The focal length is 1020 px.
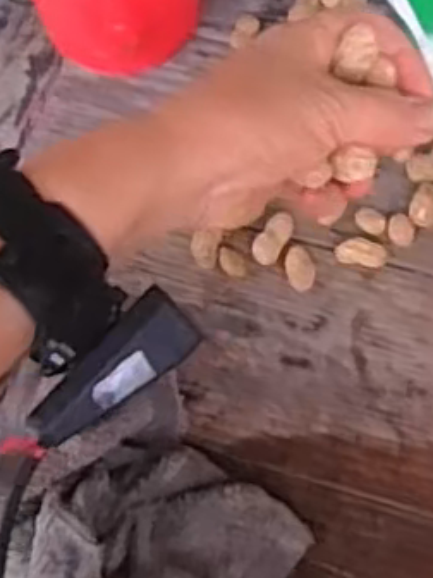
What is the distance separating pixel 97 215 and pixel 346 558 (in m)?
0.216

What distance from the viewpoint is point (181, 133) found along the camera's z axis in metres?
0.374

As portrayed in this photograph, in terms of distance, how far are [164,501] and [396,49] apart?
0.230 m

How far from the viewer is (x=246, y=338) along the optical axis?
0.528 meters

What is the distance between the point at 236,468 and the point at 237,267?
4.26 inches

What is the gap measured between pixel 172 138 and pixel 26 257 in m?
0.068

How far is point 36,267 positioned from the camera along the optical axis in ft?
1.174

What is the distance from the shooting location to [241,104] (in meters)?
0.384

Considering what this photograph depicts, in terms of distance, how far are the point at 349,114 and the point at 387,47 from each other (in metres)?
0.052

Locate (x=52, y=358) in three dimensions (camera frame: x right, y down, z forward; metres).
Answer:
(-0.060, 0.025, 0.377)

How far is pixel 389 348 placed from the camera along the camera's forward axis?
0.510m

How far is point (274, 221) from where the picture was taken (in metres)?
0.540

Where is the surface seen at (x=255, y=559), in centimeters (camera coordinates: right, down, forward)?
(1.8, 12.4, 47.4)

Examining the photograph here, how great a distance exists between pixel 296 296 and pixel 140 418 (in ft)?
0.359

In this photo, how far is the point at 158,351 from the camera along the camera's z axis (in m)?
0.386

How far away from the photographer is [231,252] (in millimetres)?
547

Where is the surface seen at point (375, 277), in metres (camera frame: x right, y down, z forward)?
(0.082, -0.006, 0.525)

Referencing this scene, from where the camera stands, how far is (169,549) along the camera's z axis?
1.544 feet
